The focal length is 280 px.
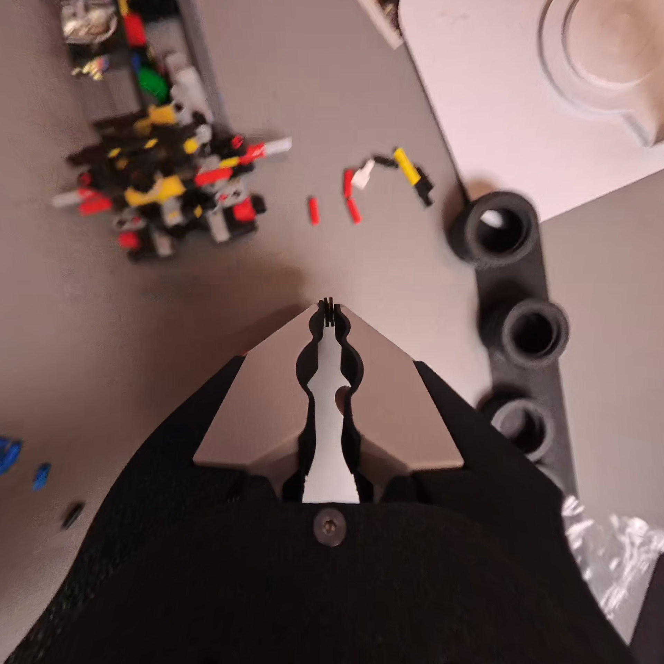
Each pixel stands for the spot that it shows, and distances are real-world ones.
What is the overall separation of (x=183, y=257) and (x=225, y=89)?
105 mm

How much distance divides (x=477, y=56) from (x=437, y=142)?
2.11 inches

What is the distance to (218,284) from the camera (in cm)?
17.6

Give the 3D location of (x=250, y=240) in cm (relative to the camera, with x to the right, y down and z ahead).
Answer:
(-5.1, -5.8, 17.5)

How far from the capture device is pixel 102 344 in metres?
0.175

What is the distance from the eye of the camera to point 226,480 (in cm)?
6.1

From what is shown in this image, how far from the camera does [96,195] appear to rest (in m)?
0.154

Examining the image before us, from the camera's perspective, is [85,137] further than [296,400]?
Yes

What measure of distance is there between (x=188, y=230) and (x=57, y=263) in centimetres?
9.1

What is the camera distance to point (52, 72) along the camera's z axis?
166 millimetres

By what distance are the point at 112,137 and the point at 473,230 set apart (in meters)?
0.179

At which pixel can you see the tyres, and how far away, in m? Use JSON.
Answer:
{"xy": [503, 230], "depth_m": 0.177}

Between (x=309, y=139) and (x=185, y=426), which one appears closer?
(x=185, y=426)

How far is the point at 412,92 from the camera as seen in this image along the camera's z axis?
174 mm

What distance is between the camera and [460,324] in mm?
183

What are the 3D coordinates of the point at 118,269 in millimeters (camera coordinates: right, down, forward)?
(-133, -39, 173)

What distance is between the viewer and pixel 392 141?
0.574 feet
